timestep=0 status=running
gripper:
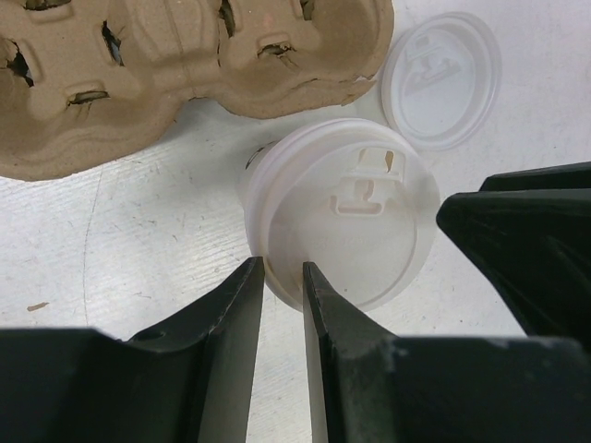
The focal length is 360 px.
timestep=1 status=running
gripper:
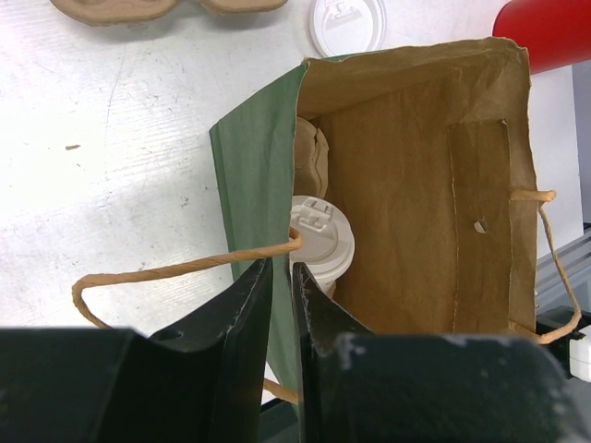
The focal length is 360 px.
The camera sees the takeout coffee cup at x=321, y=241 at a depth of 12.4 inches.
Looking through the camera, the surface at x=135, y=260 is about 14.5 inches away.
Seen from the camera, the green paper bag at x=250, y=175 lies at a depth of 9.2 inches.
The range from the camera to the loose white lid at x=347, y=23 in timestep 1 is 16.0 inches.
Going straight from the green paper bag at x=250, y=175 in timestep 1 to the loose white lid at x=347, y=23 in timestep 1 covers 10.8 inches.
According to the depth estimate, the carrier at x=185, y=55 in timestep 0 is 6.4 inches from the camera.
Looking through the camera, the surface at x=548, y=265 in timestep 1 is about 24.2 inches away.
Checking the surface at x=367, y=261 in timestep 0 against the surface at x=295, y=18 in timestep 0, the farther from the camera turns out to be the surface at x=295, y=18 in timestep 0.
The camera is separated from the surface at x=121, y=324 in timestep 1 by 14.7 inches.
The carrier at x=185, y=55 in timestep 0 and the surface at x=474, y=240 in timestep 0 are 5.6 inches apart.
